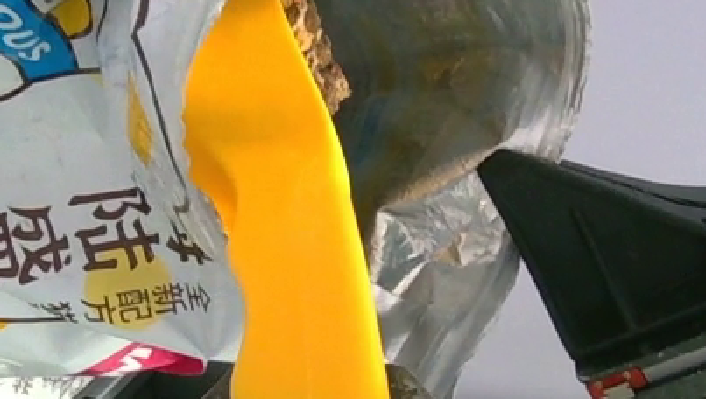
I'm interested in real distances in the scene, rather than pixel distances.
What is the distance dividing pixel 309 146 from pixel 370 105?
19.9 centimetres

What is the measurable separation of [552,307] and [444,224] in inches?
2.04

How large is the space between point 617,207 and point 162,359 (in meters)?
0.198

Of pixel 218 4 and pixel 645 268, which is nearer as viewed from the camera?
pixel 218 4

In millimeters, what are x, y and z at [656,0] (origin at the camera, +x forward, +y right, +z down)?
(637, 246, -160)

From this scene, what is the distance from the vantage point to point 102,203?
0.212 metres

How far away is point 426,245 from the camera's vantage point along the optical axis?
0.289 m

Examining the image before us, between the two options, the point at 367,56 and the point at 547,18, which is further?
the point at 367,56

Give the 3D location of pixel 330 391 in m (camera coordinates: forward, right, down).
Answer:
(0.105, -0.003, 0.027)

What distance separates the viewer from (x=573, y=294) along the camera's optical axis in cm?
26.8

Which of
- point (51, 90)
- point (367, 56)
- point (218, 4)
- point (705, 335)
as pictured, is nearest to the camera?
point (218, 4)

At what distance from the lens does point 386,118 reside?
329mm

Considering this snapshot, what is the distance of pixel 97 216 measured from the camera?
213 millimetres

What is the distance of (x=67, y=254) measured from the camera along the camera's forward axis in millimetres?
213

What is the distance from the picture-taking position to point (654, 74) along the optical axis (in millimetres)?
655

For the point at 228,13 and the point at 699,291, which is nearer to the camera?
the point at 228,13

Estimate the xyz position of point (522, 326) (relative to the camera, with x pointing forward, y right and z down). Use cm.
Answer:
(78.1, 17.7, 13.3)

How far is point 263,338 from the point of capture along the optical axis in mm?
111

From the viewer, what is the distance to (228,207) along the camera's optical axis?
136 mm

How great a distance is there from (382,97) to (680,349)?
0.158 metres

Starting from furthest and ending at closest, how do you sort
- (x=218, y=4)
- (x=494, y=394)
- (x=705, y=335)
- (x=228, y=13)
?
1. (x=494, y=394)
2. (x=705, y=335)
3. (x=228, y=13)
4. (x=218, y=4)

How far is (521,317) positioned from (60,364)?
0.592 m

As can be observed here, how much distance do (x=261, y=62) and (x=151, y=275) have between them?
0.091 meters
